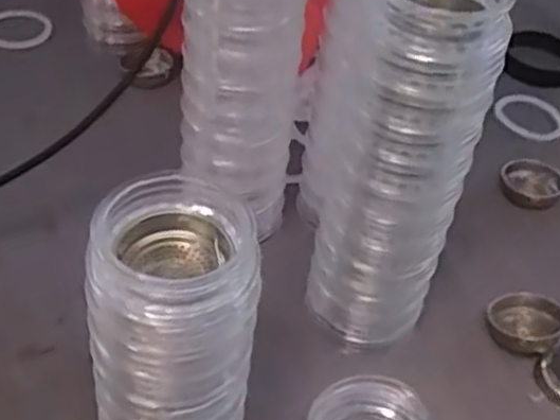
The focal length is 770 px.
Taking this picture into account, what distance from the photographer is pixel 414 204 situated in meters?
0.38

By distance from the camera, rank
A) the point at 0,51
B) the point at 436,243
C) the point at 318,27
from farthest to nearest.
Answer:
1. the point at 0,51
2. the point at 318,27
3. the point at 436,243

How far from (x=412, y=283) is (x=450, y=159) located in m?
0.09

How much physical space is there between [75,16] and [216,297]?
505mm

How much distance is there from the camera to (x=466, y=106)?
0.34 meters

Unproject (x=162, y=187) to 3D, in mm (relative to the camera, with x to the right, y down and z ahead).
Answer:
(-48, -9, 313)

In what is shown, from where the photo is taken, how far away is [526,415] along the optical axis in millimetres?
439

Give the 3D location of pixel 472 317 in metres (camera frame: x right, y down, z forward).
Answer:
(0.117, 0.065, 0.472)

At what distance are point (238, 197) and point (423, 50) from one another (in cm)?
19.1

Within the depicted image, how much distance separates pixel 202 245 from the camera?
0.32m

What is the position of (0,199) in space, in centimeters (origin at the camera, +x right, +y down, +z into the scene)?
(-17.7, -0.6, 48.6)

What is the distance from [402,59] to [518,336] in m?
0.21

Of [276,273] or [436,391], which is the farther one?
[276,273]

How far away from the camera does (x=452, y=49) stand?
31.8cm

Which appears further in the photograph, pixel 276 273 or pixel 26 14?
pixel 26 14

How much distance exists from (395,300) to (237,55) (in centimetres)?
16.1

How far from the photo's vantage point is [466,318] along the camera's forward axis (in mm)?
471

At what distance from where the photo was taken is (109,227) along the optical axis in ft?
0.97

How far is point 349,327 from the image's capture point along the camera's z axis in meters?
0.45

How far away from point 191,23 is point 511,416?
0.930 feet

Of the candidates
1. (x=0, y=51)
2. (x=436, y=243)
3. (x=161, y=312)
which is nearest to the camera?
(x=161, y=312)

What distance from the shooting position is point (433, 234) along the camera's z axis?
40.1cm

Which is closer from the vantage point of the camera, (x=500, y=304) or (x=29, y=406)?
(x=29, y=406)
